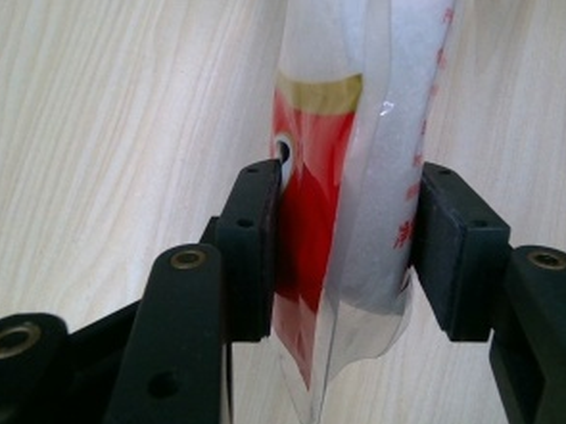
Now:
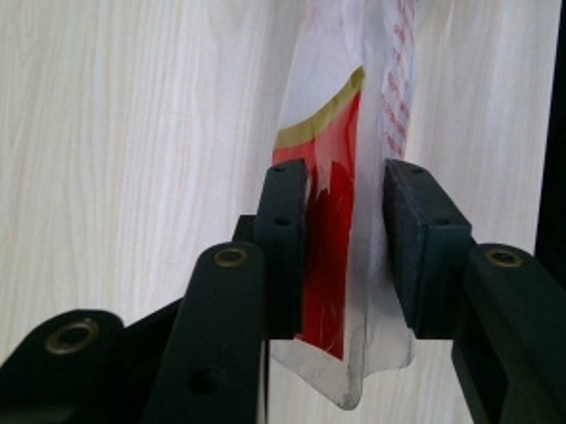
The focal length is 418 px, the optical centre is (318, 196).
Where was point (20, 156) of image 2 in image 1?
out of view
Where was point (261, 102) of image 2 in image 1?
[234, 53]
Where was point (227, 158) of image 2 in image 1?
[178, 114]
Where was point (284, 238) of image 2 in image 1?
on the gripper
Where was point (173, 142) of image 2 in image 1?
[114, 88]
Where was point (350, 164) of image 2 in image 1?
moved
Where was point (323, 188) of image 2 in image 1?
moved
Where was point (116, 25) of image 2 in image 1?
out of view
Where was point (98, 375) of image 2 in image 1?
on the gripper
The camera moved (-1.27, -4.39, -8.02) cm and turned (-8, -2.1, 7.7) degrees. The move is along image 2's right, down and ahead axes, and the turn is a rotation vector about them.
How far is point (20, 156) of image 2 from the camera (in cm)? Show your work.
Same point in image 1: out of view, so can't triangulate
Depth ≈ 35.1 cm
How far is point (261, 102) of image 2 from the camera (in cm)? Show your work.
Same point in image 1: (234, 53)
Lens distortion: small
Without the rotation = (234, 53) rotated by (8, 2.1, -7.7) degrees = (222, -2)
Parallax in y = -2 − 102 = -104 px
Pixels from centre = -2 − 196 = -198 px
Depth = (focal length × move down − pixels from centre × move ahead) ÷ parallax = (418 × (-4.39) − (-198) × (-8.02)) ÷ (-104) = (-1835.02 − 1587.96) ÷ (-104) = -3422.98 ÷ (-104) = 32.9 cm
